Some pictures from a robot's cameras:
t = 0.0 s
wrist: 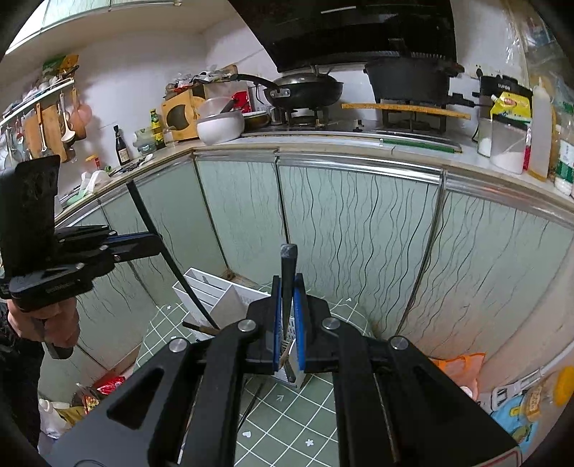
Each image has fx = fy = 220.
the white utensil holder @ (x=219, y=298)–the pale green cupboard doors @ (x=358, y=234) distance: 40 cm
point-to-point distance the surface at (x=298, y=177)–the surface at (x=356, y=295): 43 cm
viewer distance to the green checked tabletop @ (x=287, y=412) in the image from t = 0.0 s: 29 cm
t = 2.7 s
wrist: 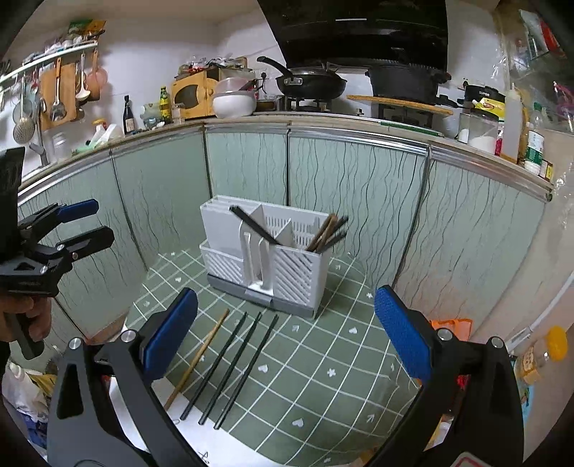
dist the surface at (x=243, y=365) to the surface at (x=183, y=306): 28 cm
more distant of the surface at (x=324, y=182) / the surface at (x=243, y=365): the surface at (x=324, y=182)
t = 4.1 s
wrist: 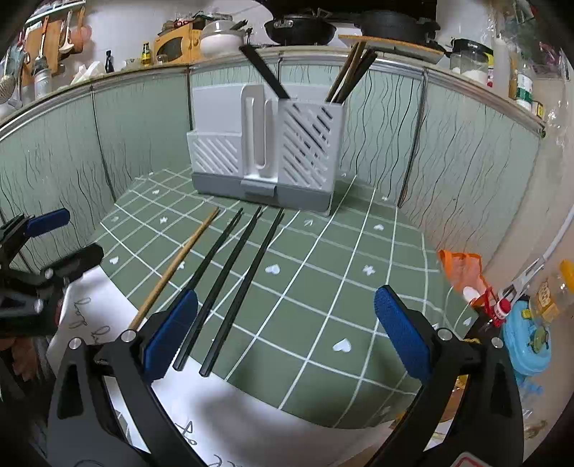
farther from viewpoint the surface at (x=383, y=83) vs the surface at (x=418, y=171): the surface at (x=418, y=171)
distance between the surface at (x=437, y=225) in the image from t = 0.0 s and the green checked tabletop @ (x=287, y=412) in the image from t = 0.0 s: 49 cm
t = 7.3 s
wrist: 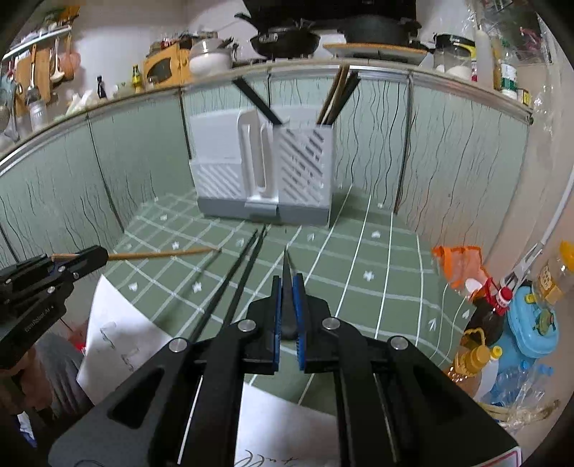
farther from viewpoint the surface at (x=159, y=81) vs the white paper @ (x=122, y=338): the surface at (x=159, y=81)
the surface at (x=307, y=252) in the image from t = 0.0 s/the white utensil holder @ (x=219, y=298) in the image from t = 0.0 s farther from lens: the surface at (x=307, y=252) in the image from t = 0.0 s
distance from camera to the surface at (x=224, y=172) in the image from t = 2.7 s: 93 cm
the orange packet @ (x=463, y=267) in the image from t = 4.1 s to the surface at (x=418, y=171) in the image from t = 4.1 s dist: 32 cm
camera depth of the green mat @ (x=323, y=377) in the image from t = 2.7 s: 29 cm
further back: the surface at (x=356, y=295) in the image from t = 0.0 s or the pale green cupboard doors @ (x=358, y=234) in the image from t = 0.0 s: the surface at (x=356, y=295) in the image from t = 0.0 s
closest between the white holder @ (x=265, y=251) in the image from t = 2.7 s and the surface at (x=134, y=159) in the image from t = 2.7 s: the white holder @ (x=265, y=251) in the image from t = 2.7 s
